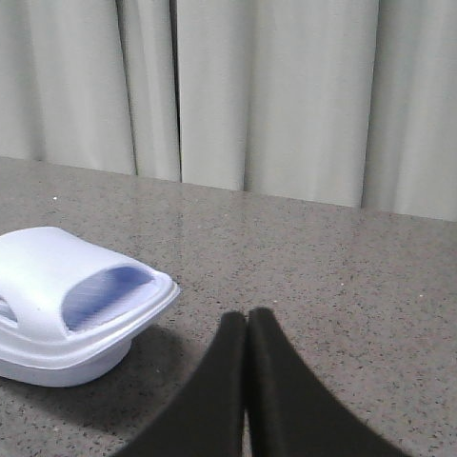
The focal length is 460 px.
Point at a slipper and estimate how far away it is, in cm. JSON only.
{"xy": [45, 307], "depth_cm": 25.5}
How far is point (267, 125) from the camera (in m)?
0.654
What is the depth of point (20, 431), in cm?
28.8
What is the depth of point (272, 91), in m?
0.633
